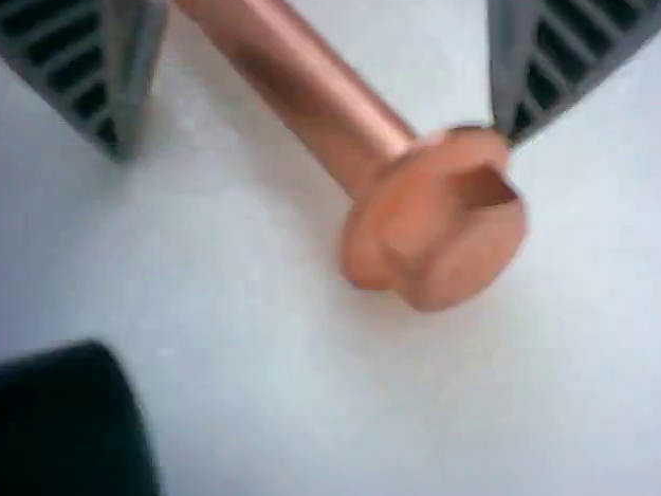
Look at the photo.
point (487, 316) depth (metres):
0.131
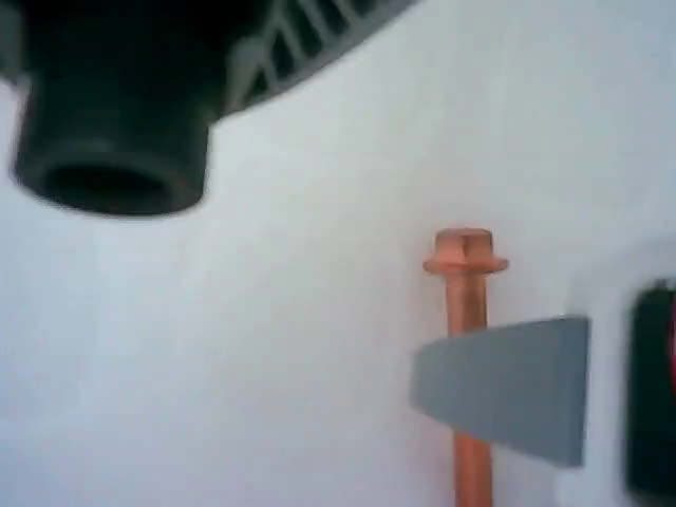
point (503, 132) depth (metres):
0.257
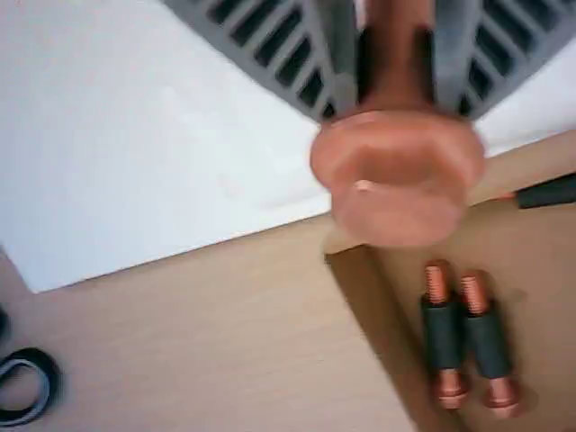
point (39, 398) depth (metres):
0.273
